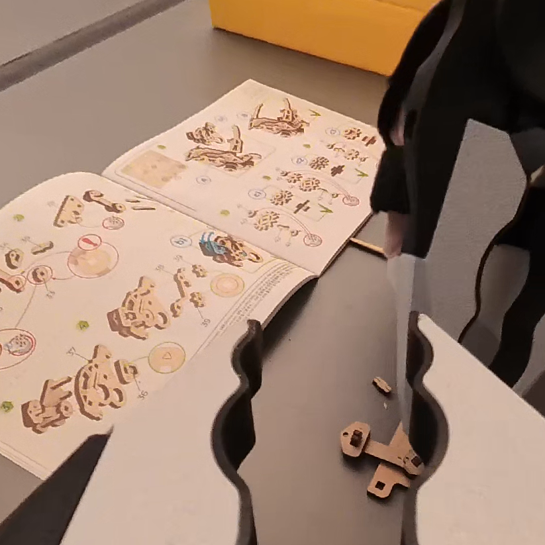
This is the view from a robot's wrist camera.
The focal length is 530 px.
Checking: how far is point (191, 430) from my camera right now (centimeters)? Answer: Approx. 9.3 cm
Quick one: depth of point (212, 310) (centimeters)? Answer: Approx. 24.0 cm
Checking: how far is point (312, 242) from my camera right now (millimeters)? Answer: Approx. 293 mm
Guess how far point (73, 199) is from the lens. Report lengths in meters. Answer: Approx. 0.289 m
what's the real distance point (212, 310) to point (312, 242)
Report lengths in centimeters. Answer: Approx. 7.8 cm
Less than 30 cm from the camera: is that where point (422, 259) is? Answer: Yep
